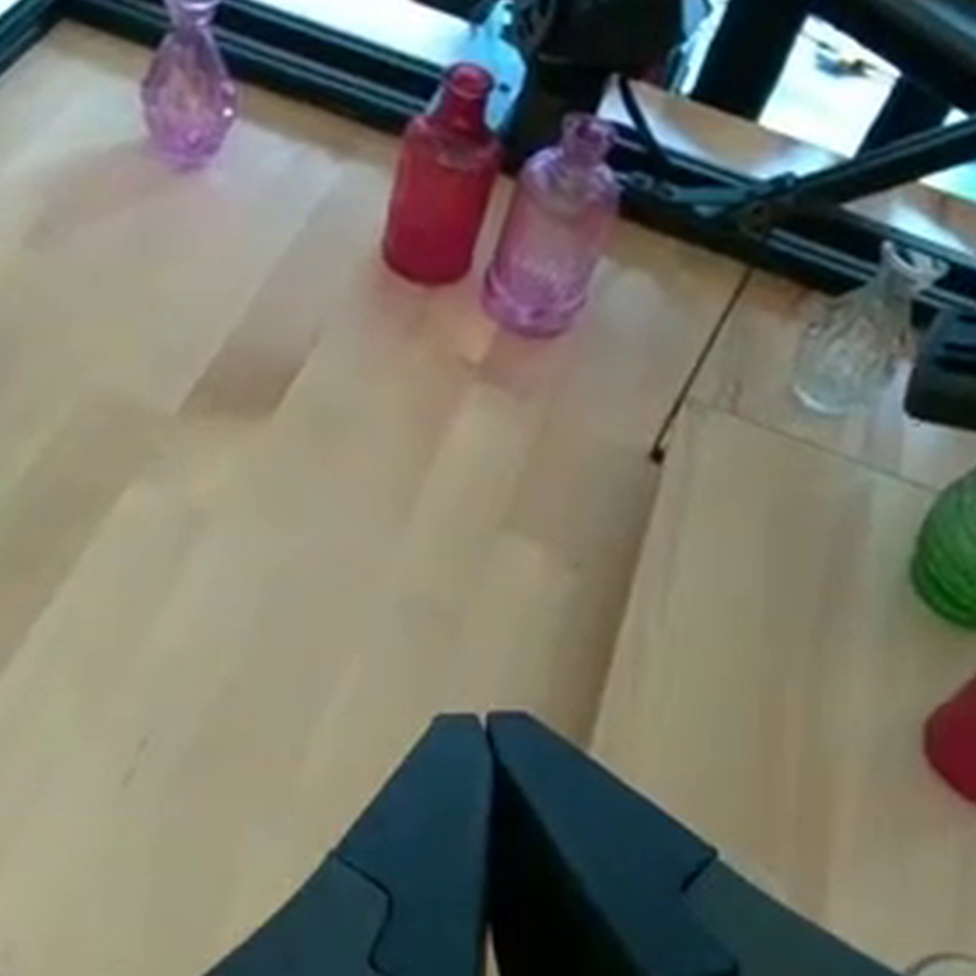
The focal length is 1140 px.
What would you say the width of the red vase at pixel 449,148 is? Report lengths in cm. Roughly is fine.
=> Something like 5 centimetres.
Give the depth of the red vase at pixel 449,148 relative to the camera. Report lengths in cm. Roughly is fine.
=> Roughly 66 centimetres.
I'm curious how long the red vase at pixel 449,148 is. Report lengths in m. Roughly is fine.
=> I'd say 0.13 metres.
